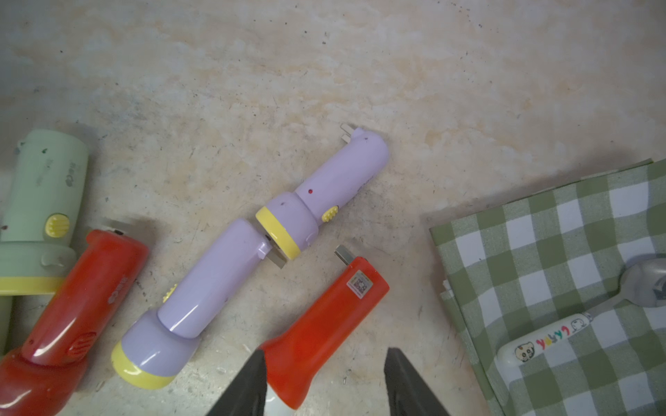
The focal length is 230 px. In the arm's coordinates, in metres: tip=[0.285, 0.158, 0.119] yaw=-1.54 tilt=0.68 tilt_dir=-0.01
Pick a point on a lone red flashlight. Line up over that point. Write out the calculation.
Lone red flashlight: at (324, 324)
Spot straight below the gripper: (326, 320)
Offset right in the picture ≈ -0.002 m
Offset up in the picture ≈ -0.002 m
Picture right, in the arm's axes = (cos(yaw), sin(yaw)) = (cos(-1.54), sin(-1.54)) = (0.031, -1.000)
Picture up, in the arm's axes = (-sin(yaw), cos(yaw)) = (1.000, 0.031)
Move = offset right · picture right + offset up · picture up = -0.002 · (0.031, -1.000) + (-0.002) · (1.000, 0.031) = (-0.002, 0.002) m
New position = tip + move = (0.285, 0.158) + (-0.002, 0.002) = (0.283, 0.160) m
Distance to move = √((-0.002)² + 0.002²) = 0.003 m
Lined up before moving (within 0.02 m)? 0.003 < 0.02, so yes
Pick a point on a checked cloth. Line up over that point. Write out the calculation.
Checked cloth: at (558, 234)
Spot straight below the gripper: (326, 320)
Offset right in the picture ≈ 0.192 m
Offset up in the picture ≈ 0.063 m
Picture right, in the arm's axes = (cos(yaw), sin(yaw)) = (cos(-1.54), sin(-1.54)) = (0.031, -1.000)
Picture up, in the arm's axes = (-sin(yaw), cos(yaw)) = (1.000, 0.031)
Move = offset right · picture right + offset up · picture up = 0.192 · (0.031, -1.000) + 0.063 · (1.000, 0.031) = (0.069, -0.190) m
New position = tip + move = (0.285, 0.158) + (0.069, -0.190) = (0.354, -0.032) m
Distance to move = √(0.069² + (-0.190)²) = 0.202 m
Lined up before moving (within 0.02 m)? 0.202 ≥ 0.02, so no
